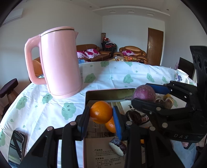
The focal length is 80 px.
distance camera the tray at column 109, row 93
Use a full sentence. The distance between the lens and the tray at column 109, row 93 is 22.2 cm.
distance camera pixel column 73, row 124
Use a full sentence. The distance between the lens and pixel column 73, row 124 is 7.4 cm.
distance camera pixel column 97, row 96
Use a full sentence. The distance between the lens and pixel column 97, row 96 is 22.4 cm.
distance camera pixel column 104, row 74
Use a full sentence. The distance between the lens and pixel column 104, row 74 is 36.3 cm.
distance camera pixel column 76, row 59
Use a full sentence. The distance between the lens and pixel column 76, row 59 is 24.8 cm.
distance camera pixel column 124, row 82
Use a full sentence. The distance between the lens and pixel column 124, row 82 is 33.6 cm.
Does pixel column 114, row 144 appear closer to the camera than pixel column 136, row 86 in this picture? Yes or no? yes
What's the straight distance from the tray at column 109, row 93 over to pixel column 124, row 82? Use a full sentence. Taking depth into account, the tray at column 109, row 93 and pixel column 124, row 82 are 14.3 cm apart.
